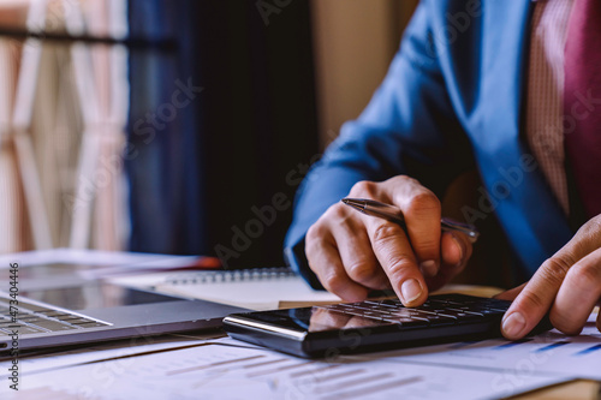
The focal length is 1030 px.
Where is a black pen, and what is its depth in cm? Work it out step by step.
Pixel: (400, 219)
Endpoints: (343, 201), (478, 233)
Size in the image = sqrt((478 - 343)^2 + (233 - 201)^2) = 139 px
Actual size ≈ 9.1 cm
Distance = focal length * actual size / size in the image = 1030 * 9.1 / 139 = 67.4 cm
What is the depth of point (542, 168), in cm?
83.7
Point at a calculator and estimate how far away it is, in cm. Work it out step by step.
Pixel: (373, 324)
Endpoints: (228, 334), (546, 320)
Size in the image = sqrt((546 - 228)^2 + (334 - 320)^2) = 318 px
Actual size ≈ 17.0 cm
Distance = focal length * actual size / size in the image = 1030 * 17.0 / 318 = 55.1 cm
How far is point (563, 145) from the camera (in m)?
0.812
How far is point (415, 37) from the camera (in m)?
0.989
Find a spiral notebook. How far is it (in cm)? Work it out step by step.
Pixel: (244, 287)
Endpoints: (155, 282), (338, 297)
Size in the image = sqrt((338 - 155)^2 + (297 - 282)^2) = 184 px
Actual size ≈ 14.3 cm
Distance = focal length * actual size / size in the image = 1030 * 14.3 / 184 = 80.0 cm
